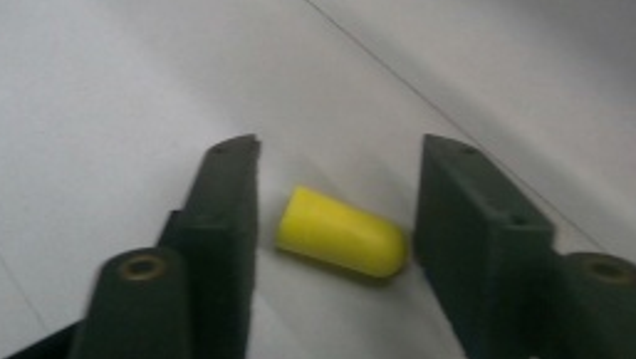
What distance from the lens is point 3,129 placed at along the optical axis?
4.74 inches

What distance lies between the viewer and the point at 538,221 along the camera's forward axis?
7.1 centimetres

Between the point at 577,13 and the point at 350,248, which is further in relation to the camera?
the point at 577,13

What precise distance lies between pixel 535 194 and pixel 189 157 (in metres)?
0.075

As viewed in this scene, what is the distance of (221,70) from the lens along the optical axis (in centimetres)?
12.8

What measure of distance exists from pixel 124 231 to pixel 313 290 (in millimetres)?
41

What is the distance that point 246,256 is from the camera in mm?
79

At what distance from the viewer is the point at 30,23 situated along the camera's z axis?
132 millimetres

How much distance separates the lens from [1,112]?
0.122 metres

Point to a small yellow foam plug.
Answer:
(342, 231)

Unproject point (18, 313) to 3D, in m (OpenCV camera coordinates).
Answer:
(-0.060, 0.027, 0.105)

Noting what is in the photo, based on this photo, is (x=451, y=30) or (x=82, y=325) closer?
(x=82, y=325)

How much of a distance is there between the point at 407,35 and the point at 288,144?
0.137ft

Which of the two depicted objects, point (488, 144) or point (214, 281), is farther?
point (488, 144)

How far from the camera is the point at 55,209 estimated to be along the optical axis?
113 millimetres

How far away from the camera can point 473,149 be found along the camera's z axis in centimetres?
8.9

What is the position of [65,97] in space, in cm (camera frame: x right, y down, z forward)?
(-6.0, -1.9, 12.4)
